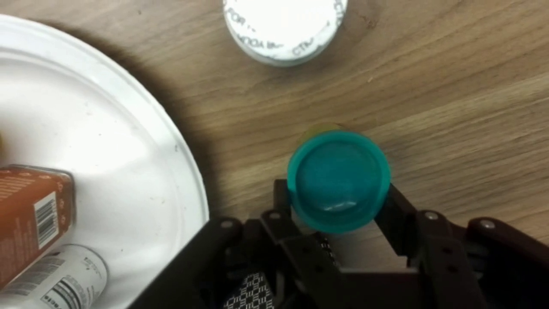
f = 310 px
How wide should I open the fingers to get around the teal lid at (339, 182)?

The span of the teal lid at (339, 182) from edge to edge is 5.0 centimetres.

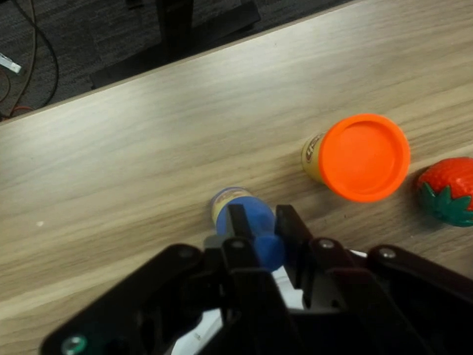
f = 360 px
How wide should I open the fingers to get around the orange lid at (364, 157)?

The span of the orange lid at (364, 157) from edge to edge is 5.2 centimetres.

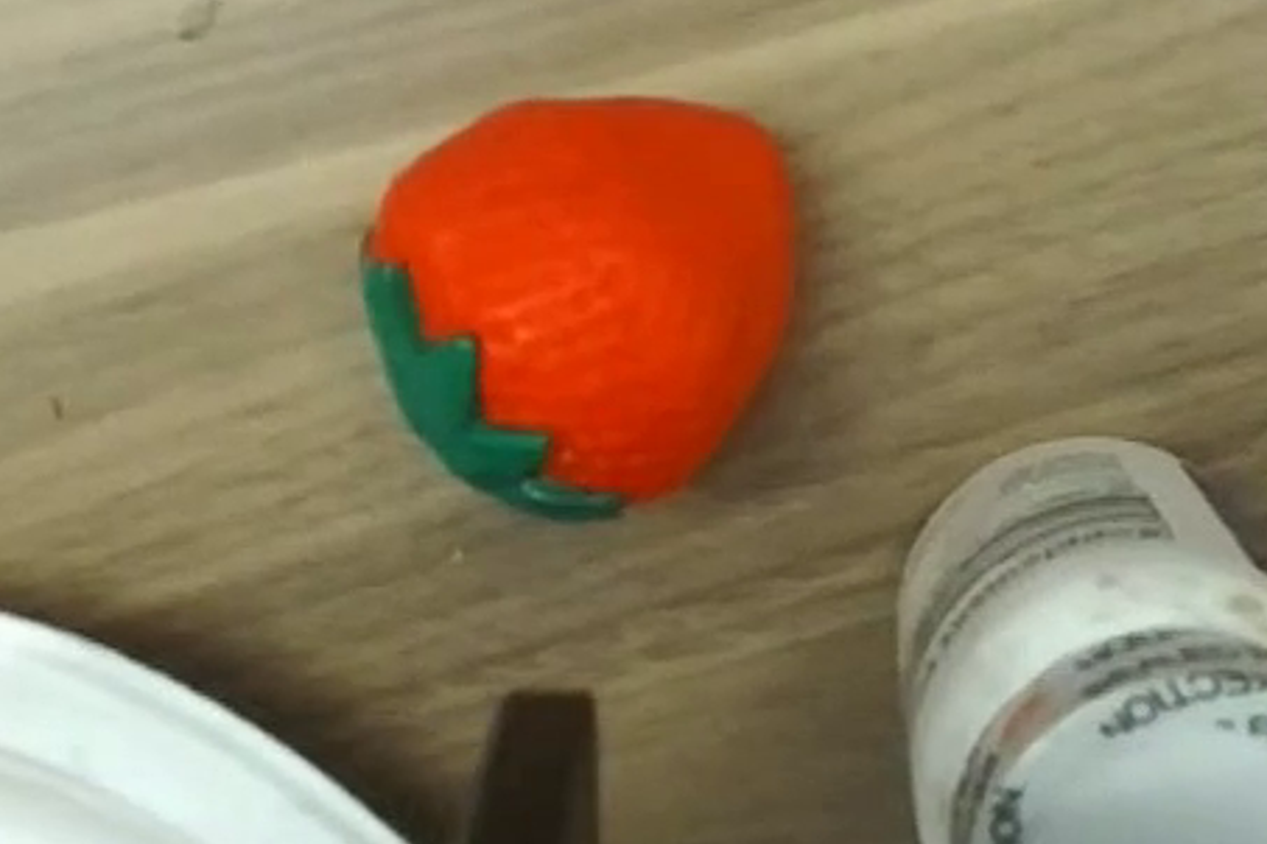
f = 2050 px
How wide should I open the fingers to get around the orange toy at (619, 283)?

The span of the orange toy at (619, 283) from edge to edge is 4.6 centimetres.

